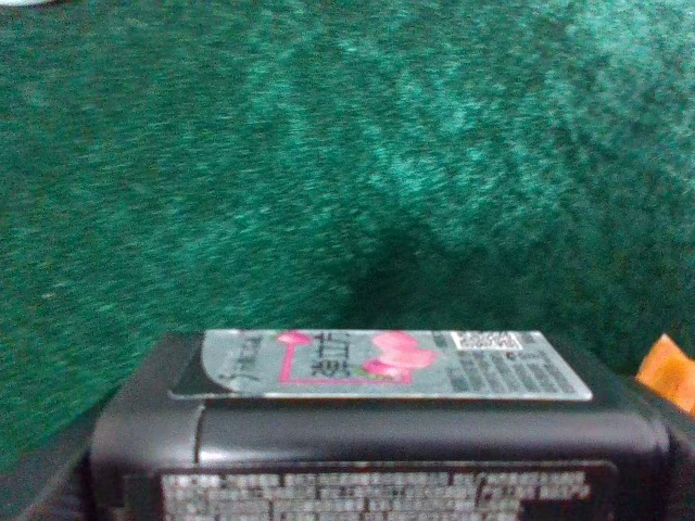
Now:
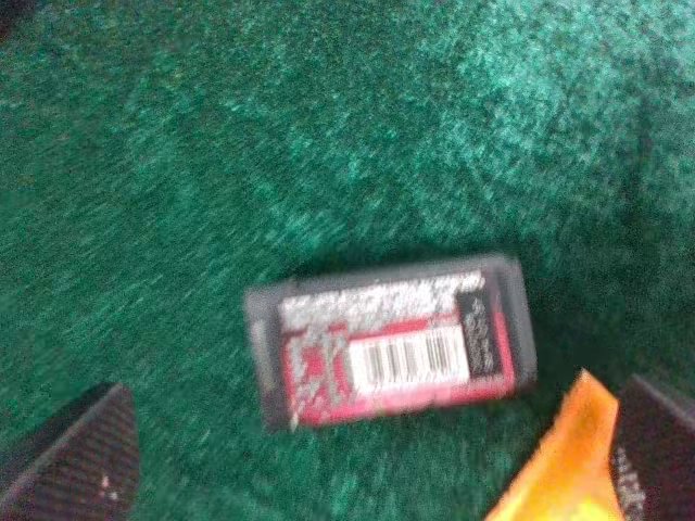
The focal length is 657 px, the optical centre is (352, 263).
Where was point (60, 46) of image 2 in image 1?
out of view
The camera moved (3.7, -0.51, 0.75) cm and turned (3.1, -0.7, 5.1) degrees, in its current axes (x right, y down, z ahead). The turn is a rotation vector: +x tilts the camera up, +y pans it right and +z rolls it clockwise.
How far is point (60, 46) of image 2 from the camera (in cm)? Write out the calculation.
Same point in image 1: out of view, so can't triangulate
Depth ≈ 28.4 cm
